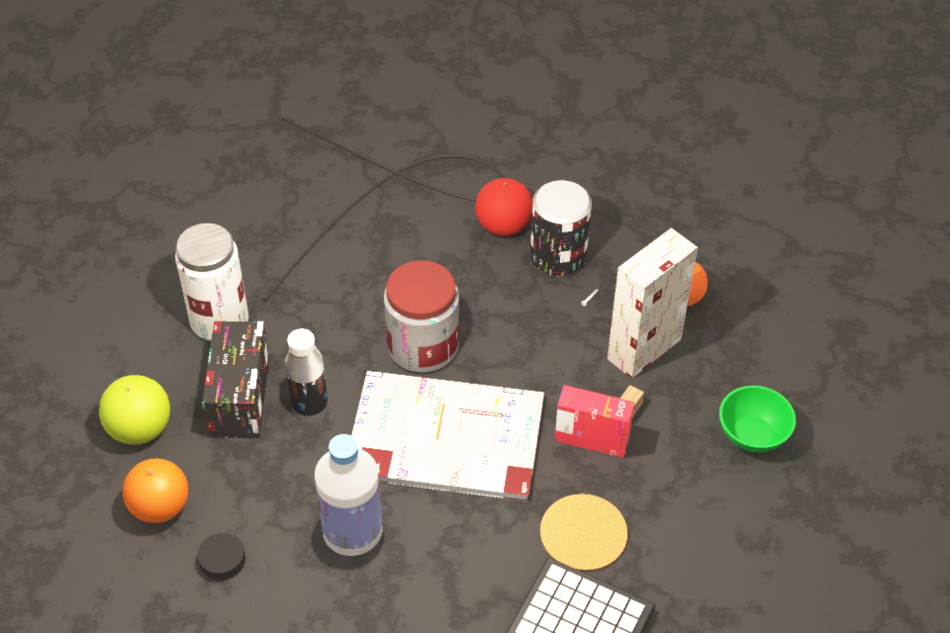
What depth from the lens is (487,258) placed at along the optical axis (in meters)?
1.98

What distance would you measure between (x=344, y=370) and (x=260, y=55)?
0.60m

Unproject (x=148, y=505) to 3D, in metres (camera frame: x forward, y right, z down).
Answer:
(1.682, -0.362, 0.210)

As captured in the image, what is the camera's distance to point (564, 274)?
6.411 feet

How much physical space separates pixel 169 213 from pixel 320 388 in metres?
0.41

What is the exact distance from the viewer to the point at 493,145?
6.930ft

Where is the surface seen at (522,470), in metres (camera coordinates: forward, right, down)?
(1.760, 0.056, 0.179)

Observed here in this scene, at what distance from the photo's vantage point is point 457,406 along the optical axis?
5.958 feet

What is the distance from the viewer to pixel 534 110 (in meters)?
2.16

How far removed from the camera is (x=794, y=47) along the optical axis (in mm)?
2244

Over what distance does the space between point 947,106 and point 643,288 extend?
70.8cm

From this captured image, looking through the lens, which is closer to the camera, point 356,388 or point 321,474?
point 321,474

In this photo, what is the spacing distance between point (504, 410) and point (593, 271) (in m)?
0.26

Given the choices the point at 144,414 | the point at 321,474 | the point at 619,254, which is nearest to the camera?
the point at 321,474

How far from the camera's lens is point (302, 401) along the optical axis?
1781mm

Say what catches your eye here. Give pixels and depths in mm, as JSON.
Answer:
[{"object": "jar", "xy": [422, 316], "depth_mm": 1777}, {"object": "bowl", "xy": [757, 418], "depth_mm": 1818}]

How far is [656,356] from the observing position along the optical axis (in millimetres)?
1873

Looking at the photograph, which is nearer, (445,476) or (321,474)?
(321,474)
